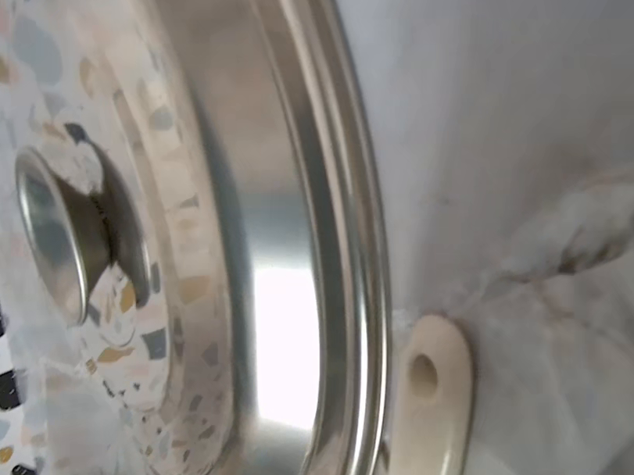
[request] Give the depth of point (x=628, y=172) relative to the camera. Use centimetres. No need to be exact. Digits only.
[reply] 7
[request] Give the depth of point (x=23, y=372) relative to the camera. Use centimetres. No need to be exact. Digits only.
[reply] 56
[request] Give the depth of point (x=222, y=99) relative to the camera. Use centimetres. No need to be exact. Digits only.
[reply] 14
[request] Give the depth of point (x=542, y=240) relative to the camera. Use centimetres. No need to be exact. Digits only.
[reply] 8
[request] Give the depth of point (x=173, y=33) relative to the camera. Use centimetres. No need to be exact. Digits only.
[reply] 14
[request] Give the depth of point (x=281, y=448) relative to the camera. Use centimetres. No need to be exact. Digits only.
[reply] 16
